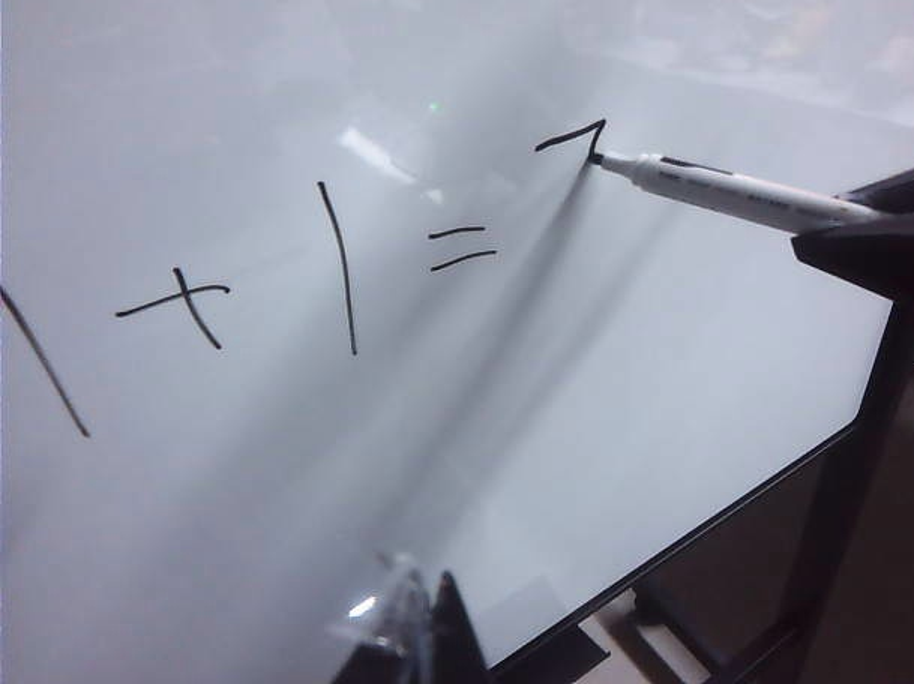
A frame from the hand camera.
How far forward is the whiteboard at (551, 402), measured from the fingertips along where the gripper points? 22.2 cm
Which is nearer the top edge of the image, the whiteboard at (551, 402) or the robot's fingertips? the whiteboard at (551, 402)
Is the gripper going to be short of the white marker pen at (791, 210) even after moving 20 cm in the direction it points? nope
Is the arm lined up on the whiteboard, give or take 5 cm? nope
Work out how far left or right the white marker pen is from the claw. 11.3 cm right
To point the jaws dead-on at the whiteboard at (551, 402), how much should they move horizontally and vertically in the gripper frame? 3.7 cm right, 12.5 cm down
